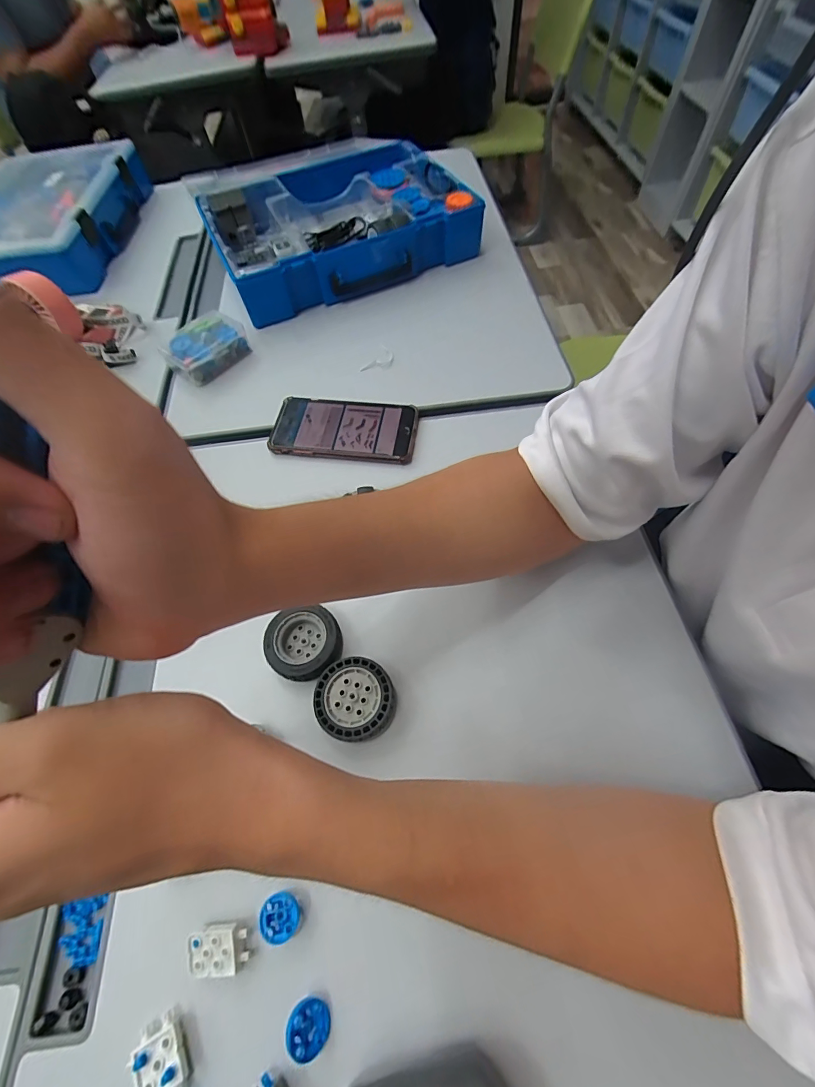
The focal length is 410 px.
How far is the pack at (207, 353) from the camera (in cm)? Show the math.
Endpoints: (173, 371), (240, 323)
Actual span ≈ 10.8 cm
Span in the image = √((240 - 173)² + (371 - 323)²) = 82 px
Depth = focal length · actual span / span in the image = 410 · 10.8 / 82 = 54.0 cm
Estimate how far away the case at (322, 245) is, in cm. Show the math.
Endpoints: (227, 271), (476, 193)
Actual span ≈ 40.8 cm
Span in the image = √((476 - 227)² + (271 - 193)²) = 261 px
Depth = focal length · actual span / span in the image = 410 · 40.8 / 261 = 64.1 cm
